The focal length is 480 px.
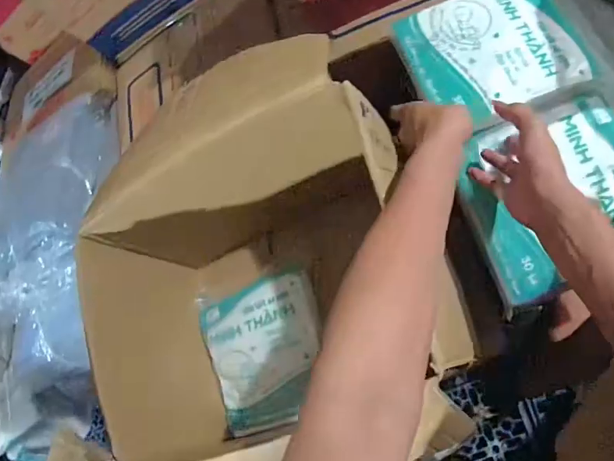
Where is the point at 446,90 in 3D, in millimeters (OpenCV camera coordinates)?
(156, -168, 532)

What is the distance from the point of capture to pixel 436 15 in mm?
568

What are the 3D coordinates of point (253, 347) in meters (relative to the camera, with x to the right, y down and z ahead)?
(-0.085, 0.170, 0.701)

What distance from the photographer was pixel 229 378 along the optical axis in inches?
27.95

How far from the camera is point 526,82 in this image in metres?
0.495

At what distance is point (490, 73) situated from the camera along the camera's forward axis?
1.685ft

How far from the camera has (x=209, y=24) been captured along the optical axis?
2.787 feet

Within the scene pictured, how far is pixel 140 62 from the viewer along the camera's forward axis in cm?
90.4

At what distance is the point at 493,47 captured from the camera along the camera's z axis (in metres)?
0.522

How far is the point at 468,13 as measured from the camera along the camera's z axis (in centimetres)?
54.9

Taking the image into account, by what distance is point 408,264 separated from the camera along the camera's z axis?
1.049ft

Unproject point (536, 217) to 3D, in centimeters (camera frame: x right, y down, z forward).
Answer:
(18.8, -1.3, 36.5)
